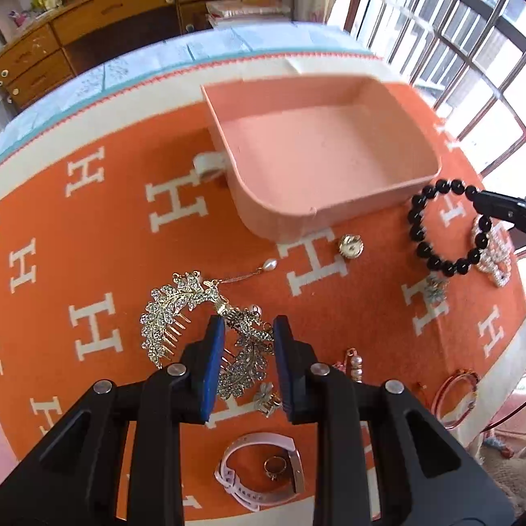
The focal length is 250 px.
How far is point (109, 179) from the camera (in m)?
0.19
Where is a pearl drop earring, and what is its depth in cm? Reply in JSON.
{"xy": [268, 265], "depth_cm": 17.0}
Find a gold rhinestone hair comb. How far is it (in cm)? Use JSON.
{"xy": [171, 312], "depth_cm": 15.5}
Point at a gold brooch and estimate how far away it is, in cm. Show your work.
Location: (351, 245)
Edge pixels: (349, 234), (352, 259)
Apparent size = √((352 − 349)² + (259 − 234)²) = 25 px
True size ≈ 1.8 cm
Distance from the camera = focal length × true size / apparent size = 250 × 1.8 / 25 = 18.0 cm
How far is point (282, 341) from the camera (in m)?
0.09
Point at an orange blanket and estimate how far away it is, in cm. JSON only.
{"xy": [94, 227], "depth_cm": 17.7}
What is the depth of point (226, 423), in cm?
14.0
